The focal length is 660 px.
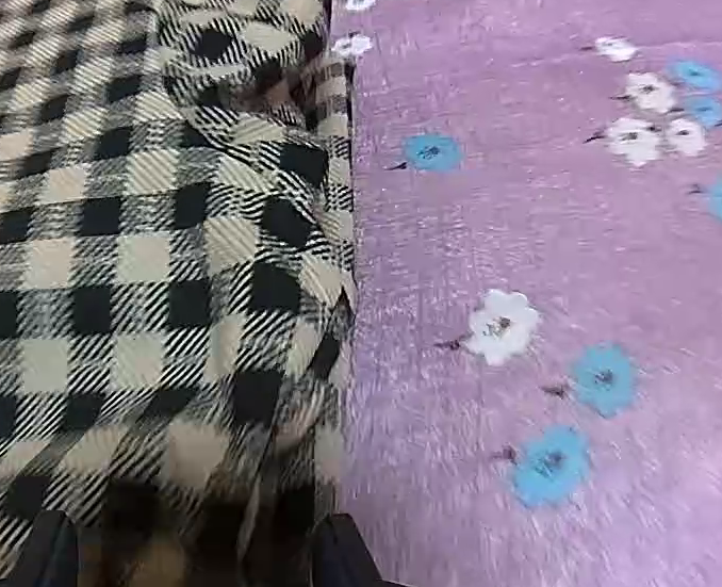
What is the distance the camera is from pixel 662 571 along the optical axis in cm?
14.2

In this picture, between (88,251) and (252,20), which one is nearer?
(88,251)

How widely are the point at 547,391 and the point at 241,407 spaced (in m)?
0.095

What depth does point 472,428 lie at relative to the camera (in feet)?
0.586

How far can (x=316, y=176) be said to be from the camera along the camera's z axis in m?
0.172

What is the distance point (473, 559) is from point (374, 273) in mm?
100

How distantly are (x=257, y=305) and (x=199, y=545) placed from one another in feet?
0.174

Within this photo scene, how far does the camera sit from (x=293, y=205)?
163mm

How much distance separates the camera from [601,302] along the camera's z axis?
19.8cm

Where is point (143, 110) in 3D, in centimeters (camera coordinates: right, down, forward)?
(-6.4, -5.7, 18.7)

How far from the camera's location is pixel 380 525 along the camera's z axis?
16.4cm

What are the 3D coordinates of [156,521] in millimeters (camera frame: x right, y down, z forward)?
(-40, 46, 122)

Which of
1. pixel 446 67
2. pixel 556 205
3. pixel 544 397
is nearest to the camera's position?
pixel 544 397

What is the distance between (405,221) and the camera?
0.763 feet

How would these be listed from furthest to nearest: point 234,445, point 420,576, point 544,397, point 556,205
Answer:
point 556,205 → point 544,397 → point 420,576 → point 234,445

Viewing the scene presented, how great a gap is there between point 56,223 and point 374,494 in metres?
0.114

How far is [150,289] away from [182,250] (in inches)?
0.51

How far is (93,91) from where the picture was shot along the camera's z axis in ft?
0.654

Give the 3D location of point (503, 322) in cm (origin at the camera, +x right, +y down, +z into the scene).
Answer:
(4.4, 0.8, 19.9)

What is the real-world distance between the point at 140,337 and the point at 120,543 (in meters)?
0.053

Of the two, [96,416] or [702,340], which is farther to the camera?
[702,340]

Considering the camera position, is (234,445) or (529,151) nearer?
(234,445)

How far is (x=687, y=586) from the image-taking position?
0.138m
